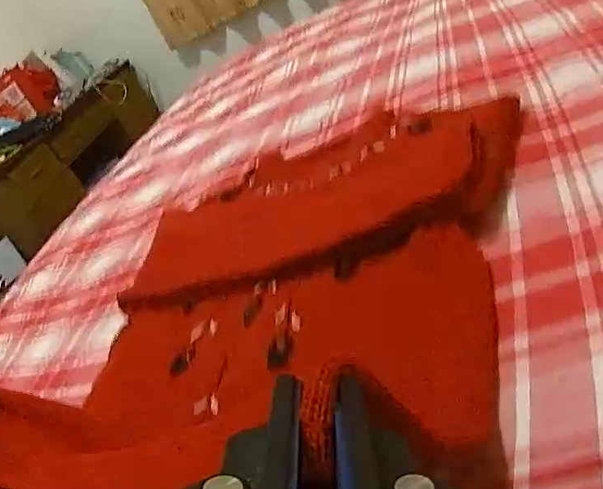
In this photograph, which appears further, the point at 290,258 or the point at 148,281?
the point at 148,281

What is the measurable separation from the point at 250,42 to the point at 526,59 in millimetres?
2186

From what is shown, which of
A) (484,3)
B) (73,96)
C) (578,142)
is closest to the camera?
(578,142)

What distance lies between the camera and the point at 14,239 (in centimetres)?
206.2

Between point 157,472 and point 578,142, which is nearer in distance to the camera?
point 157,472

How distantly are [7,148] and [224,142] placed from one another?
1.62m

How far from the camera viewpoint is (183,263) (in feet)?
1.61

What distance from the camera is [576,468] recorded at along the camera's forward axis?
0.552 ft

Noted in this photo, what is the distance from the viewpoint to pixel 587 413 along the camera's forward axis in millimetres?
183

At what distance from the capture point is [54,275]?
0.78 metres

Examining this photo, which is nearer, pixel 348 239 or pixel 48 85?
pixel 348 239

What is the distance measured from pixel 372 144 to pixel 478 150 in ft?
0.54

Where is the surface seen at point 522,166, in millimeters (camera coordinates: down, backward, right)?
(-61, -357, 170)

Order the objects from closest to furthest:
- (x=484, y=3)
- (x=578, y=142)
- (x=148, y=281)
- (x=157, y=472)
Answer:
(x=157, y=472) → (x=578, y=142) → (x=148, y=281) → (x=484, y=3)

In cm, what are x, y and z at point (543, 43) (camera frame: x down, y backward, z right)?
(-23.1, -49.2, 27.4)

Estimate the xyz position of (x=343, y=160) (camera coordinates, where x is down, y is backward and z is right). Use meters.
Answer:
(-0.086, -0.509, 0.043)

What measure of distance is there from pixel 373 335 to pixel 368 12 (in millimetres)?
1026

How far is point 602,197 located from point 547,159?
0.251ft

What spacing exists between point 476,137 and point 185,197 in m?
0.46

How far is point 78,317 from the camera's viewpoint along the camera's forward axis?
1.976ft

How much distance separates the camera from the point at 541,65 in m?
0.46

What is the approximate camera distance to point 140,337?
450 mm

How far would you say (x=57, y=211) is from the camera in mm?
2034
